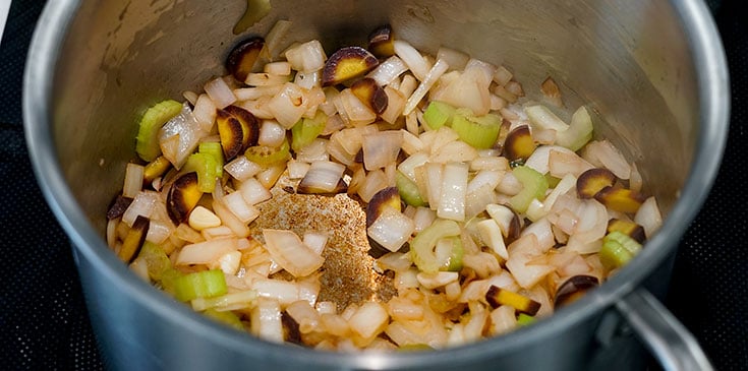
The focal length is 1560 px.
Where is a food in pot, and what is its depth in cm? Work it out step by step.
Location: (376, 198)
Endpoints: (123, 190), (656, 206)
Size in pixels = sqrt((656 - 123)**2 + (206 - 190)**2) = 533 px
True size ~ 19.2 cm
Distance from the camera = focal length * true size / size in pixels = 1560 * 19.2 / 533 = 56.2 cm
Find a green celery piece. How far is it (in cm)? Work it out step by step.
Location: (154, 127)
Endpoints: (140, 158), (169, 100)
Size in pixels = sqrt((169 - 140)**2 + (158 - 100)**2) = 65 px
True size ~ 2.4 cm
Distance from the camera = focal length * true size / size in pixels = 1560 * 2.4 / 65 = 57.6 cm
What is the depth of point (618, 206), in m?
0.547
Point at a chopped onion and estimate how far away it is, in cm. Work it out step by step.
Location: (206, 251)
Endpoints: (174, 262), (235, 243)
Size in pixels = sqrt((235 - 174)**2 + (262 - 243)**2) = 64 px
True size ~ 2.2 cm
Distance from the camera = focal length * true size / size in pixels = 1560 * 2.2 / 64 = 53.6 cm
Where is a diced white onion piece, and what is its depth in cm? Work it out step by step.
Location: (226, 301)
Endpoints: (192, 306), (256, 298)
Size in pixels = sqrt((256 - 192)**2 + (306 - 298)**2) = 64 px
True size ~ 2.2 cm
Distance from the camera = focal length * true size / size in pixels = 1560 * 2.2 / 64 = 53.6 cm
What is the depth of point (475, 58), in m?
0.598
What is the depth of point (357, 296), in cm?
55.0
